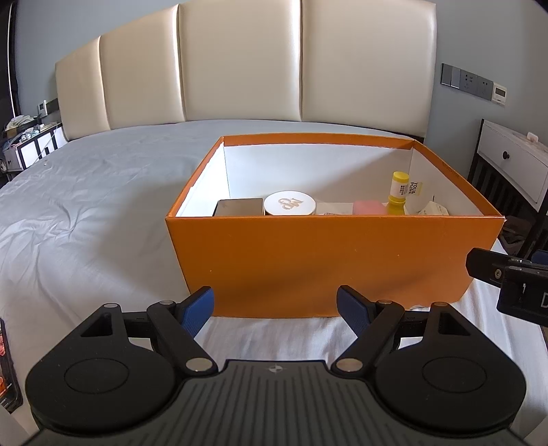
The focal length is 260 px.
Query: What's the depth to the point at (256, 81)?
Result: Depth: 786 mm.
Query: From the bed seen at (86, 192), how far is the open orange box seen at (325, 261)?
Result: About 588 mm, straight-line.
Query: What's nearer the camera in this picture, the open orange box seen at (325, 261) or the bed seen at (86, 192)?
Result: The open orange box.
Query: The point at (106, 60) or the point at (84, 122): which one is farther away from the camera?
Result: It's the point at (84, 122).
Query: What's the straight distance from the point at (84, 122) over to the point at (131, 61)?
Result: I get 482 mm.
